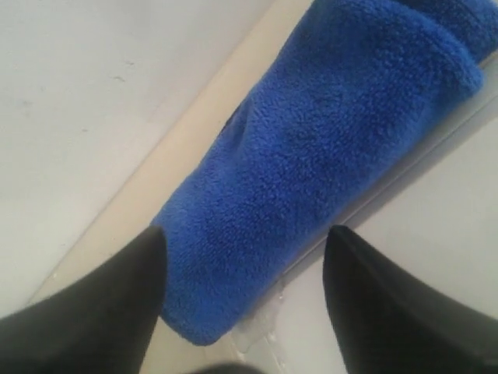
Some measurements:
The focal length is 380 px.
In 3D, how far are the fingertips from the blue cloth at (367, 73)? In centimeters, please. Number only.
7.0
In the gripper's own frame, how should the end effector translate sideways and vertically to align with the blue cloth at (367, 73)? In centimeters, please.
right by 3.4; up by 5.8
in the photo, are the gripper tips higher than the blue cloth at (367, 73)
no
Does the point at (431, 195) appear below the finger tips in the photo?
no
